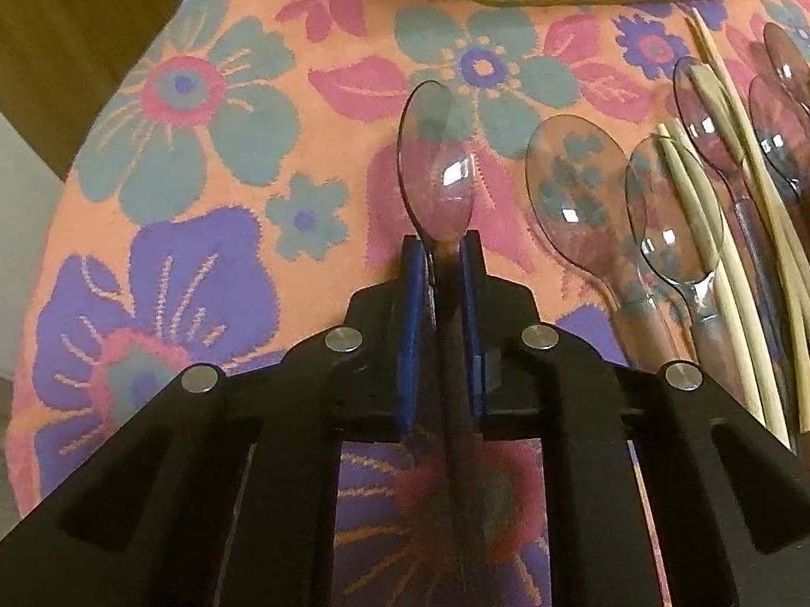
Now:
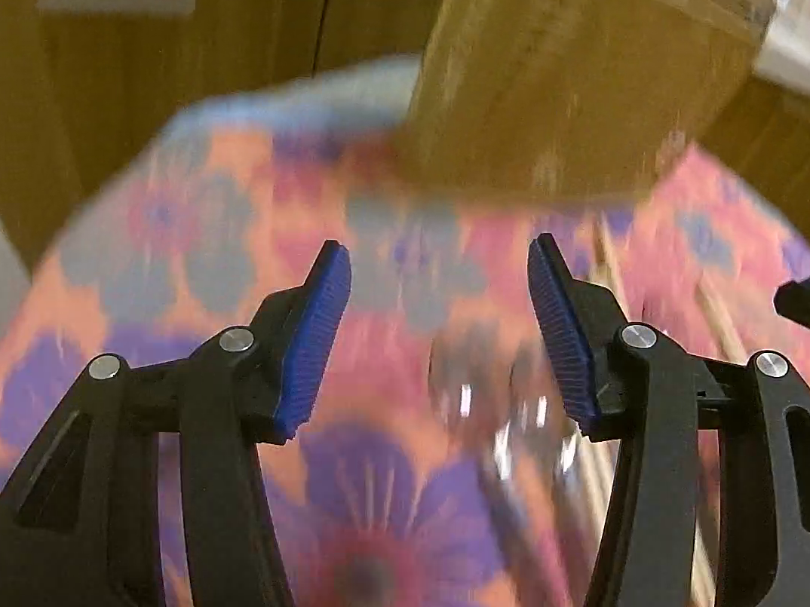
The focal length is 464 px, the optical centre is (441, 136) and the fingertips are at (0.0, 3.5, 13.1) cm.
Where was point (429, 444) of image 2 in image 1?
[538, 281]
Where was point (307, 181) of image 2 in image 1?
[344, 7]
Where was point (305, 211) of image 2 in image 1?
[347, 39]
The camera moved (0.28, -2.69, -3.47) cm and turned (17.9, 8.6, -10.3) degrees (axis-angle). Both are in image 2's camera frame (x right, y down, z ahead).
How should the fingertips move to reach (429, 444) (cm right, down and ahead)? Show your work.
In image 1: (538, 281)
Lens distortion: too large to triangulate
Estimated depth ≈ 14.3 cm
Right of the camera ≈ -0.4 cm
Down from the camera ≈ 11.3 cm
Offset = (right, down, depth) − fingertips = (-0.4, 11.3, 14.3) − (0.0, 3.5, 13.1) = (-0.4, 7.8, 1.2) cm
Is that point where the fingertips would close? no
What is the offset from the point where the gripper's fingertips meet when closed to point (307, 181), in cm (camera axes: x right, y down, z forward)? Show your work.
In image 1: (344, 7)
Lens distortion: too large to triangulate
Estimated depth ≈ 22.6 cm
Right of the camera ≈ -6.8 cm
Down from the camera ≈ 2.2 cm
Offset = (right, down, depth) − fingertips = (-6.8, 2.2, 22.6) − (0.0, 3.5, 13.1) = (-6.8, -1.3, 9.5) cm
Is that point where the fingertips would close? no
